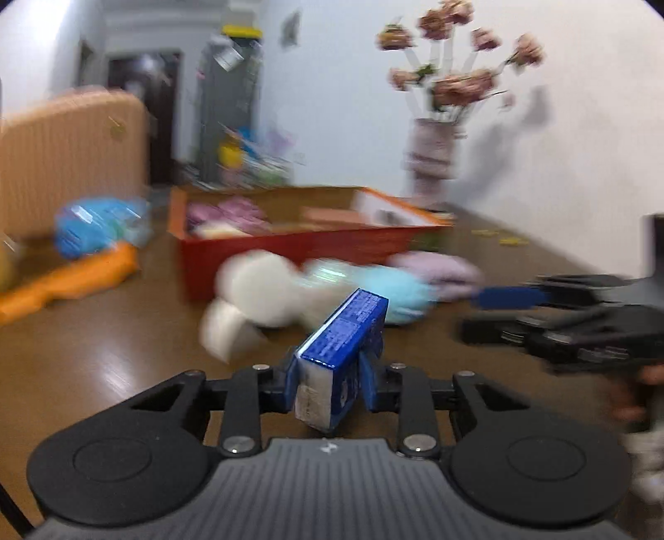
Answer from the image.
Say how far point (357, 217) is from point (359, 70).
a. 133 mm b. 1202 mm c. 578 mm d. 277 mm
b
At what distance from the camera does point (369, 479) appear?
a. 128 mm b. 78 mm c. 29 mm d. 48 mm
d
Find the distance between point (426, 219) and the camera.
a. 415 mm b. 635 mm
a
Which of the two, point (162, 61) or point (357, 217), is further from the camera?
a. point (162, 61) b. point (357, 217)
a
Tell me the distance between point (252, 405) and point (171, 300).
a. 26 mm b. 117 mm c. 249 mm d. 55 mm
c
